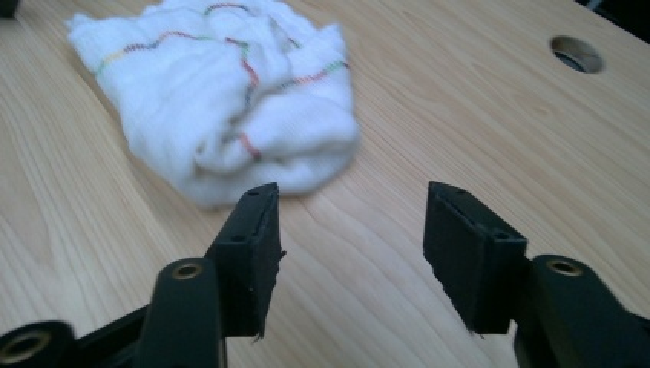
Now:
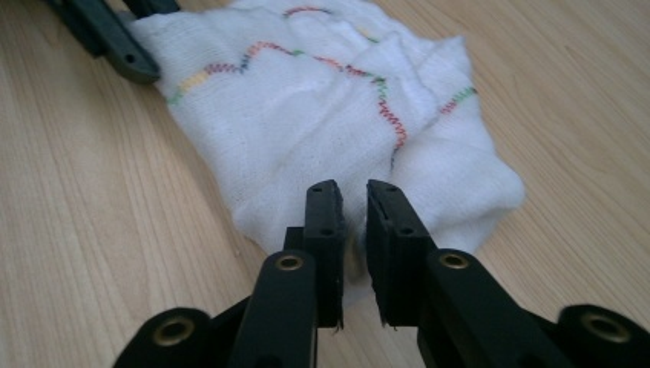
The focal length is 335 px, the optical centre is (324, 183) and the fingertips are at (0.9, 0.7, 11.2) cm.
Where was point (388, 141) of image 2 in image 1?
[243, 83]
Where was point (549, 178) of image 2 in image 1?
[389, 111]
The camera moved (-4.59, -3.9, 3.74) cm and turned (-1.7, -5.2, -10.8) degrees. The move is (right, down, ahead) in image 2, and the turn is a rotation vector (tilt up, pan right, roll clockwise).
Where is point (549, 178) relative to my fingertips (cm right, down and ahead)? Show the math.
Match in image 1: (389, 111)
Lens distortion: small
With the camera's turn undone = (389, 111) rotated by (1.7, 5.2, 10.8) degrees = (435, 116)
Parallax in x = 435 - 549 = -114 px
Pixels from centre = 435 - 324 = 111 px
Depth = (focal length * move right - pixels from centre * move ahead) / parallax = (335 * (-4.59) - 111 * 3.74) / (-114) = (-1537.65 - 415.14) / (-114) = -1952.79 / (-114) = 17.1 cm
Right of the camera ~ 11.6 cm
Down from the camera ~ -0.3 cm
From the fingertips = (right, down, depth) - fingertips = (11.6, -0.3, 17.1) - (0.9, 0.7, 11.2) = (10.7, -1.0, 5.9) cm
Between the fingers? no
